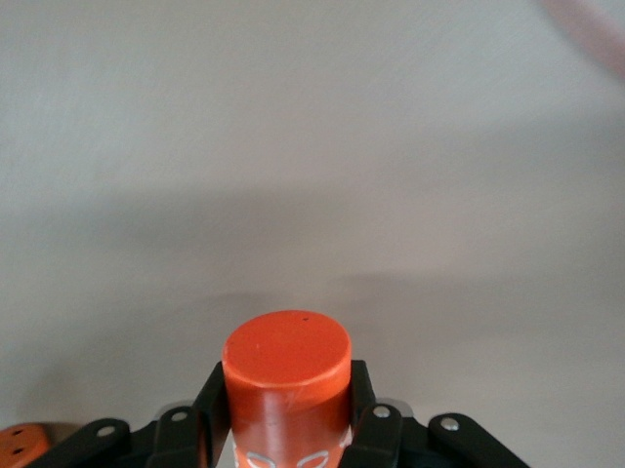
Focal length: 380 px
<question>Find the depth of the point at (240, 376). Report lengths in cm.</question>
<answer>Approximately 12.5 cm.</answer>
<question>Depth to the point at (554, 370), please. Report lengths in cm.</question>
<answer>22.5 cm from the camera.</answer>
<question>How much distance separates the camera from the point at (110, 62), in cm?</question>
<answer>Roughly 18.4 cm from the viewpoint.</answer>
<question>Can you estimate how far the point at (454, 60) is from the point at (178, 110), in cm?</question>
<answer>Just about 13.8 cm.</answer>
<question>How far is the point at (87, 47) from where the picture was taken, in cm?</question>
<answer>18.2 cm or so.</answer>
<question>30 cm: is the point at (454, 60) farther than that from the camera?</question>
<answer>Nope.</answer>
